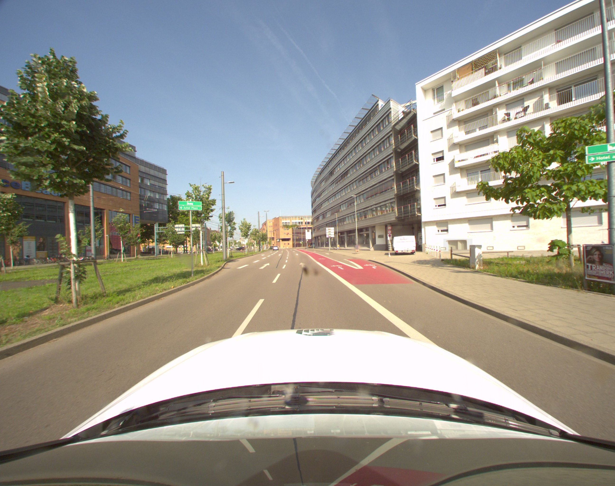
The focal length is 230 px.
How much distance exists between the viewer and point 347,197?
163 feet

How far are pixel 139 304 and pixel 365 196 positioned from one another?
130 feet

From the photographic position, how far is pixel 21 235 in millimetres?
26483

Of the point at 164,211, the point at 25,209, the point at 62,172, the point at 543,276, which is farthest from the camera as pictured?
the point at 164,211

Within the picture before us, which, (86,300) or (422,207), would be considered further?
(422,207)

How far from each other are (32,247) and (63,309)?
48.4 meters

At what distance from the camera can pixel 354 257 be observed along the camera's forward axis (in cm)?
2843

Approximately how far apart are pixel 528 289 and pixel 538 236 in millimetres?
22639

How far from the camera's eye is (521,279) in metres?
7.48

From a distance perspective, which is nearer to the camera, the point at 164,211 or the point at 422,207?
the point at 422,207

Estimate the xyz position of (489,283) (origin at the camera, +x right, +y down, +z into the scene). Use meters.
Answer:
(5.62, 1.31, 7.27)

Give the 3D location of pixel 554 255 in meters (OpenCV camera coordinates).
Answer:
(9.36, 0.52, 8.88)

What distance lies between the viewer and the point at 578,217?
20426 millimetres

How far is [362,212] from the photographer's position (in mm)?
43228

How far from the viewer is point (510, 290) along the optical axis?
6218mm

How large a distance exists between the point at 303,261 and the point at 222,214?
10382mm

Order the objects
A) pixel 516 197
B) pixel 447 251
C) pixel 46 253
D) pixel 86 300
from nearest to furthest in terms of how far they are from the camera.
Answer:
pixel 86 300, pixel 516 197, pixel 447 251, pixel 46 253

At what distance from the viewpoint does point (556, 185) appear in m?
8.64

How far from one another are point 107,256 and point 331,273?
47.8 meters

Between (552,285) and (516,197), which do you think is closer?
(552,285)

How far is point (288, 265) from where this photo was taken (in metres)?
17.9

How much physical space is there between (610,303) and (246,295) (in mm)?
8412

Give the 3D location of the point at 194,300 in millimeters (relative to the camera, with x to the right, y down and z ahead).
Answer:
(-3346, 1655, 6585)
